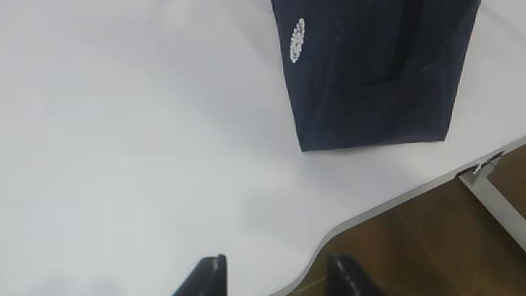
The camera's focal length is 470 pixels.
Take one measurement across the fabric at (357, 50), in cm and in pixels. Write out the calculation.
True size: about 15.4 cm
Edges: (281, 50), (466, 50)
Size in the image = 466 - 281 = 185 px
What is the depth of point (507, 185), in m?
1.220
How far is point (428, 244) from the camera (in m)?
1.132
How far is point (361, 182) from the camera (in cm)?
39.0
